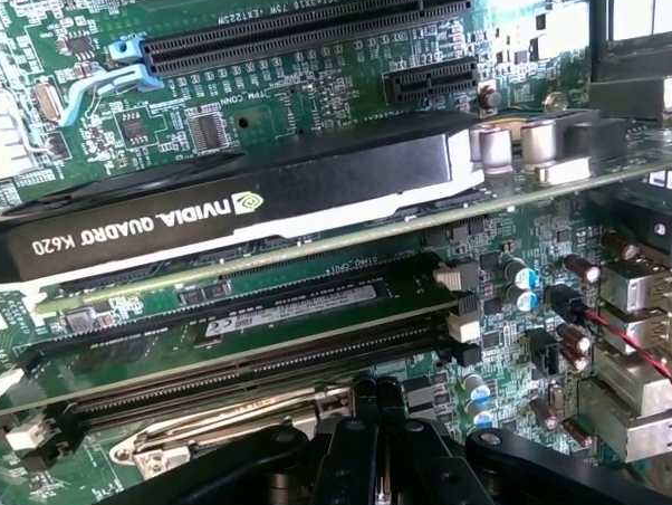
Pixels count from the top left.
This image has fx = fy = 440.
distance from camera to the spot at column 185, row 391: 16.1 centimeters.
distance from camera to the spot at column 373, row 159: 7.1 centimeters.
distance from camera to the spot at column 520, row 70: 13.8 centimeters.
